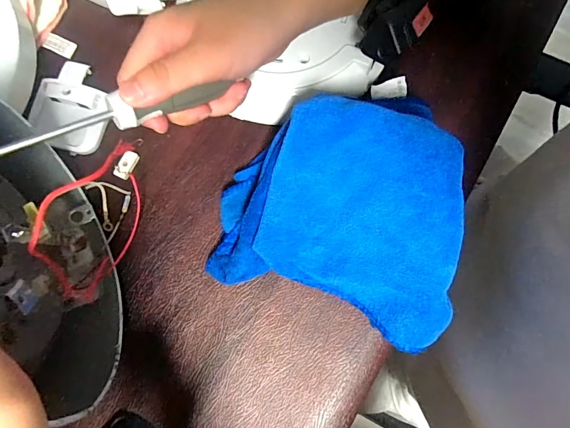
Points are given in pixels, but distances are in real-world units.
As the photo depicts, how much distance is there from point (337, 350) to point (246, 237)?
118mm

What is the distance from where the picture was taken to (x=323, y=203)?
0.270m

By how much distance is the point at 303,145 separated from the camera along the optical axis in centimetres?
26.5

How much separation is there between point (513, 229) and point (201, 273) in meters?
0.263

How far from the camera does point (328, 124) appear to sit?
26.0 centimetres

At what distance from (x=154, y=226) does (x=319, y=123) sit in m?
0.169

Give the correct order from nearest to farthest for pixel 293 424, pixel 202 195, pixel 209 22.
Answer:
pixel 209 22 < pixel 293 424 < pixel 202 195

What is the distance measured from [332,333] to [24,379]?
0.218 metres

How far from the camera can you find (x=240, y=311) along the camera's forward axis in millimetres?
314

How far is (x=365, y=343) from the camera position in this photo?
12.03 inches

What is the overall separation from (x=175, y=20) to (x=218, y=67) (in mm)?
36

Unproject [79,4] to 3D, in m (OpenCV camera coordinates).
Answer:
(-0.207, -0.211, 0.371)

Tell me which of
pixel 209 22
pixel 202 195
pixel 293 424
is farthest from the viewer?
pixel 202 195

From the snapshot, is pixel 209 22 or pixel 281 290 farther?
pixel 281 290

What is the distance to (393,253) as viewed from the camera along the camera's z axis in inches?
9.77

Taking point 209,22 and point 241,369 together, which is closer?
point 209,22

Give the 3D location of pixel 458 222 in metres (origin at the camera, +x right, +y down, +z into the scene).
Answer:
(0.110, 0.005, 0.242)

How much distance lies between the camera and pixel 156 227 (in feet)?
1.070

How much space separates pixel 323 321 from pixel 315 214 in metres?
0.096

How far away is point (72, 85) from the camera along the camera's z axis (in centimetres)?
33.5

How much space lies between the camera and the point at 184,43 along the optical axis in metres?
0.203

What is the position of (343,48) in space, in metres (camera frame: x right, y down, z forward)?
(0.050, -0.139, 0.317)
